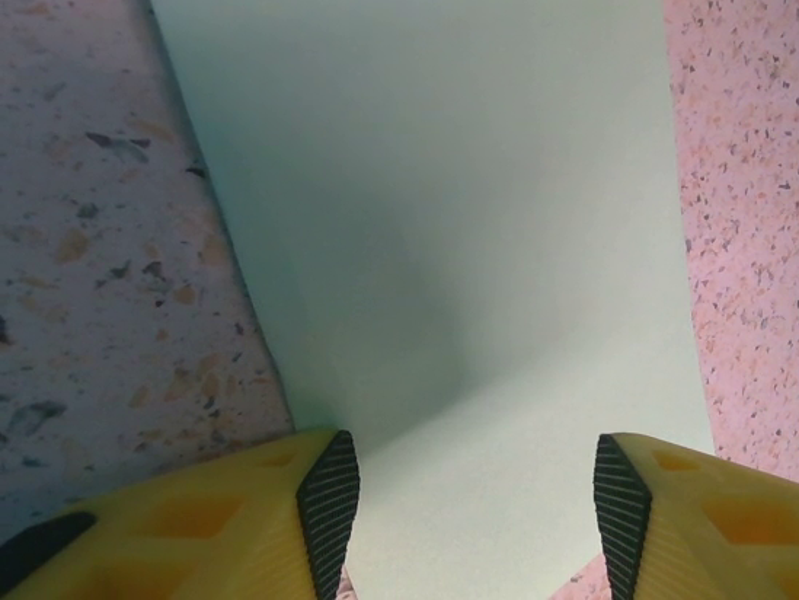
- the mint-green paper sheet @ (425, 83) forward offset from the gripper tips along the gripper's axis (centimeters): 2.7
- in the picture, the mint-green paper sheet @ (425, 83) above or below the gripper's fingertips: above
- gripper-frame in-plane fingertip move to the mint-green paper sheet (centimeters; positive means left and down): (0.8, -5.5)
